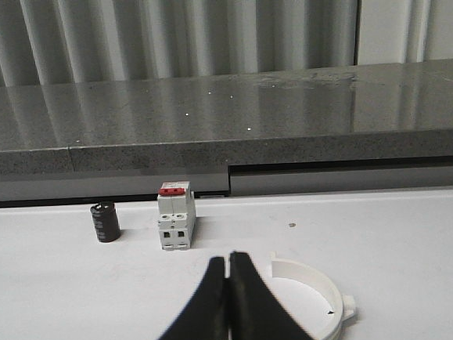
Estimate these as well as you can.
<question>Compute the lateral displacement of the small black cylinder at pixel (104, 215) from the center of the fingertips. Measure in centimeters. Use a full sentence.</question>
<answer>The TCP must translate sideways to align with the small black cylinder at pixel (104, 215), by 15.9 centimeters left.</answer>
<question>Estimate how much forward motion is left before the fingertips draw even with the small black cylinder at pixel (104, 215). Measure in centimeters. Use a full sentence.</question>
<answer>Looking down the gripper's axis, the fingertips are behind the small black cylinder at pixel (104, 215) by 34.1 centimeters.</answer>
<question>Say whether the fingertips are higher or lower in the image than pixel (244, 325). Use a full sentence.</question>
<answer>In the image, the fingertips appear higher than pixel (244, 325).</answer>
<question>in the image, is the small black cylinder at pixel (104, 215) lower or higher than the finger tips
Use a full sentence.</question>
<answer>The small black cylinder at pixel (104, 215) is higher in the image.</answer>
